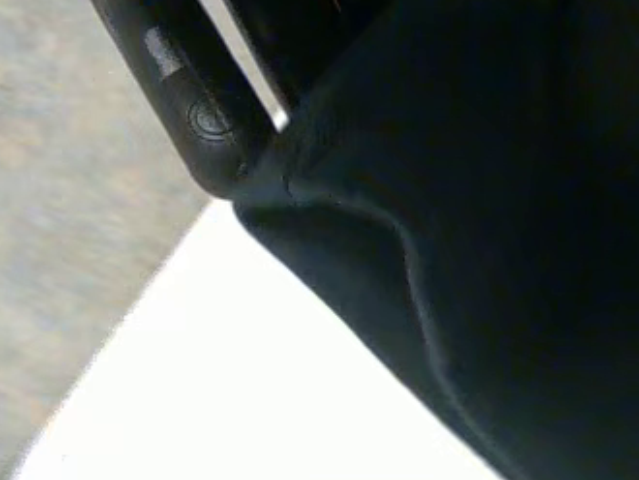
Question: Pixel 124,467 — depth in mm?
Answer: 533

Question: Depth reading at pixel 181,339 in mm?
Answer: 566

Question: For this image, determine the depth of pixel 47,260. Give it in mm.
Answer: 621

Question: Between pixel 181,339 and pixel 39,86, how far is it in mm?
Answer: 211

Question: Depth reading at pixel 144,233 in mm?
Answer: 637

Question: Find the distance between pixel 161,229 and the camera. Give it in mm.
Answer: 640

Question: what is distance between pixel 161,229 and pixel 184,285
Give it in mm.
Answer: 63

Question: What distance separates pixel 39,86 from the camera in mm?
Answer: 579

